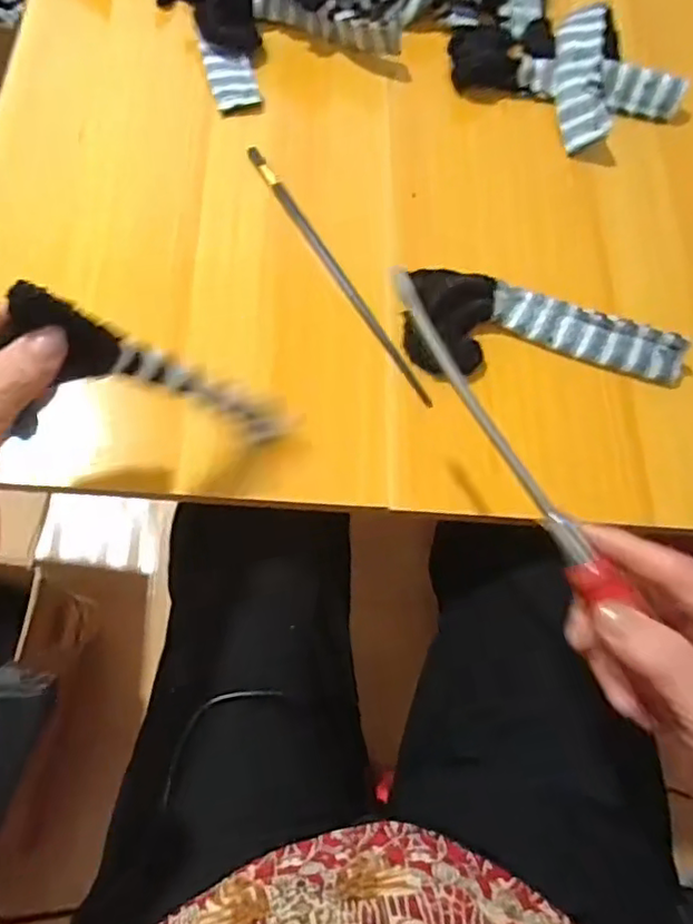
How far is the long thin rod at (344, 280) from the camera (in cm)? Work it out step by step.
Edge pixels: (248, 147), (430, 406)
Physical size ≈ 21.8 cm
Size in pixels = √((430 - 248)² + (406 - 147)²) = 317 px
Focal length ≈ 650 px
Distance from the camera = focal length · physical size / size in pixels = 650 · 21.8 / 317 = 44.7 cm
